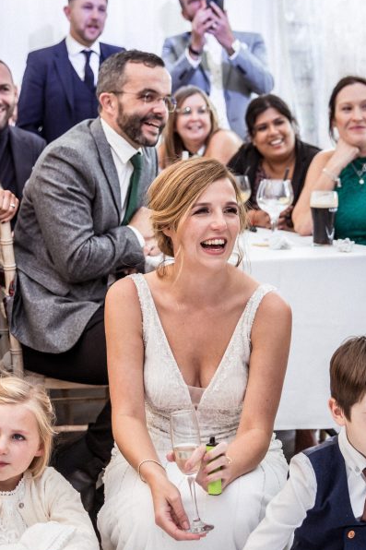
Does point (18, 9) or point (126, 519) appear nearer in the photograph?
point (126, 519)

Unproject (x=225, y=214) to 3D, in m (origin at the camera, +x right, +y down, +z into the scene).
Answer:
(0.10, -0.14, 2.24)

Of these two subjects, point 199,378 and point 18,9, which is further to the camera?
point 18,9

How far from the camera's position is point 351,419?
192 centimetres

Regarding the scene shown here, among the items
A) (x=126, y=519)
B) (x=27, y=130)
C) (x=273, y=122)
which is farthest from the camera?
(x=27, y=130)

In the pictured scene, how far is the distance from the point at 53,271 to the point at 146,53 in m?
0.75

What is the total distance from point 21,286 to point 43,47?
2701 millimetres

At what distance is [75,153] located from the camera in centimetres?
292

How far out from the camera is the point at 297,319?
9.37ft

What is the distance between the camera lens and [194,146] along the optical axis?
15.0ft

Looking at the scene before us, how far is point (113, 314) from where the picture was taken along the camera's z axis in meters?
2.31

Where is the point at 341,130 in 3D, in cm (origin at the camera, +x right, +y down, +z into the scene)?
(58, -53, 355)

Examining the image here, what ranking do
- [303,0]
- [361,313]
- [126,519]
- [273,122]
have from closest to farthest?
1. [126,519]
2. [361,313]
3. [273,122]
4. [303,0]

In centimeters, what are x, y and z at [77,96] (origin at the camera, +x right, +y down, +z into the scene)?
(-55, -93, 508)

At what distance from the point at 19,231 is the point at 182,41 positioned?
2.93m

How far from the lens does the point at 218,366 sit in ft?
7.58

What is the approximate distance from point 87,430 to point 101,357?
23.5 inches

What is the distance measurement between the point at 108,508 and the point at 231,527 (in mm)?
298

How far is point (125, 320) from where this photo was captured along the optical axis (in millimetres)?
2301

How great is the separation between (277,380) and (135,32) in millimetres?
3802

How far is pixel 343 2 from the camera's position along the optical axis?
5.30 m

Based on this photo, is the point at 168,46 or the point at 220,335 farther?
the point at 168,46

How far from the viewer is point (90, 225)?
291cm
